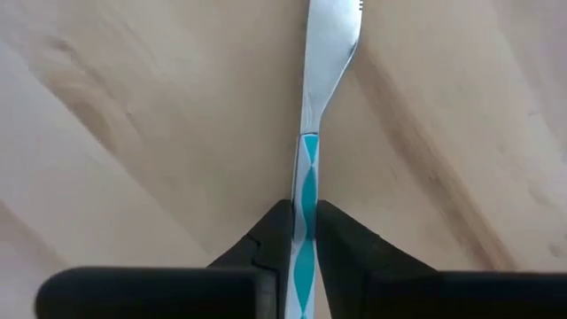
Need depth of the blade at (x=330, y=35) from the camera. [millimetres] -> 95
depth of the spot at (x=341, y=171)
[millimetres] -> 112
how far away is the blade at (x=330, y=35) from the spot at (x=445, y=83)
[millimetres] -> 48
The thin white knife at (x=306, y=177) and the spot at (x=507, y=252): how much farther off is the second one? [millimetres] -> 26
